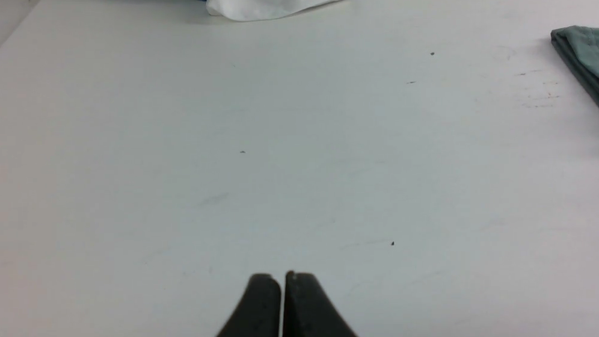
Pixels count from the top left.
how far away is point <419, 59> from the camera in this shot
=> 44.6 cm
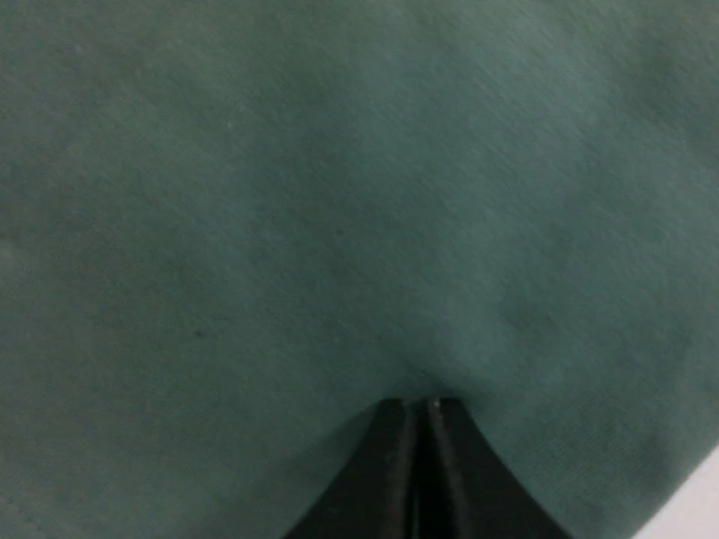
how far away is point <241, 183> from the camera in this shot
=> 11.3 cm
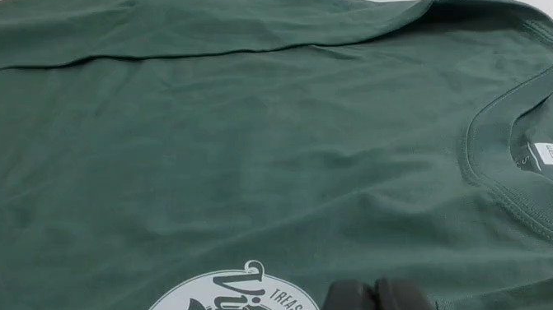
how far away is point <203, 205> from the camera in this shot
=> 38.7 cm
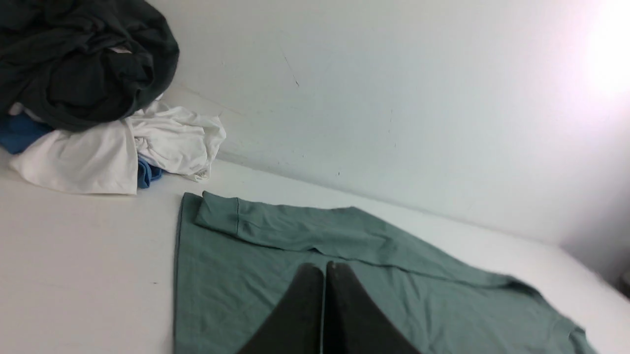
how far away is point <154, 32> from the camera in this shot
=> 65.9 cm
